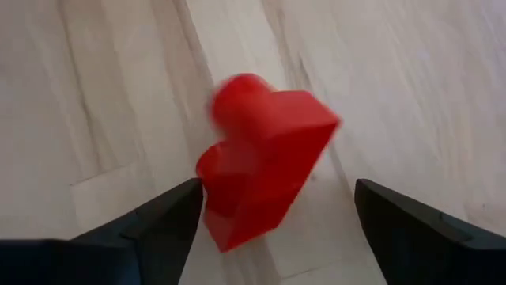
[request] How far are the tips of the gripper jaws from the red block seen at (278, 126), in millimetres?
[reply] 38 mm
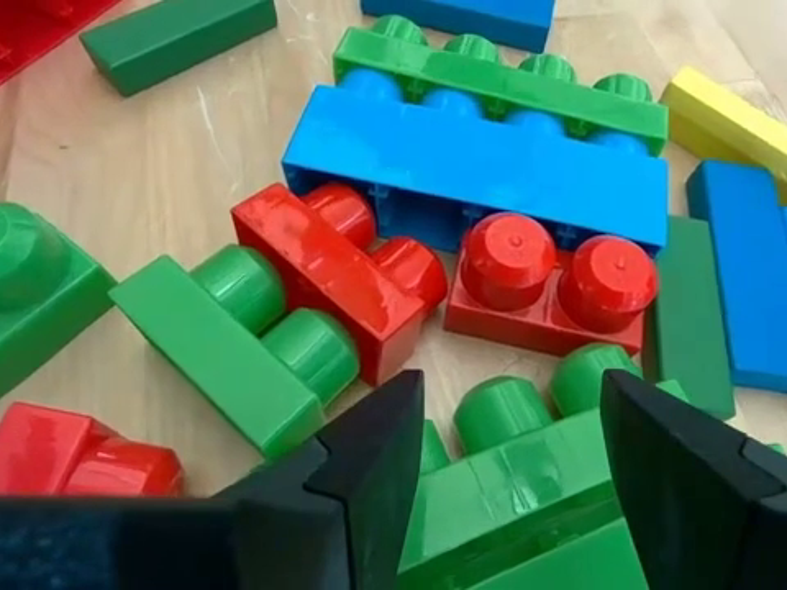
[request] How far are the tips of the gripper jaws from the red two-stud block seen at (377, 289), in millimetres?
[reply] 59 mm
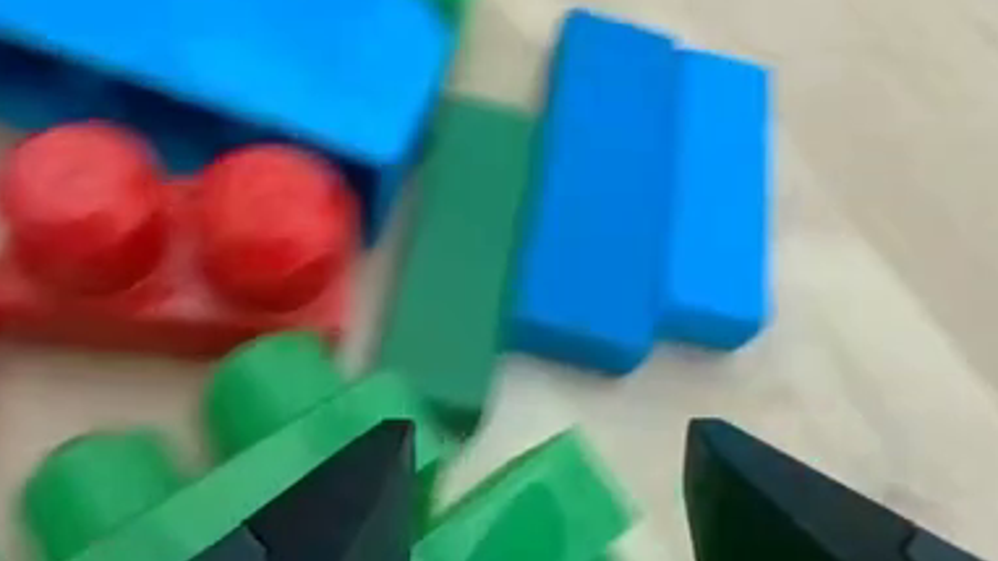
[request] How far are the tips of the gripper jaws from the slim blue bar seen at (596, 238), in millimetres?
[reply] 81 mm
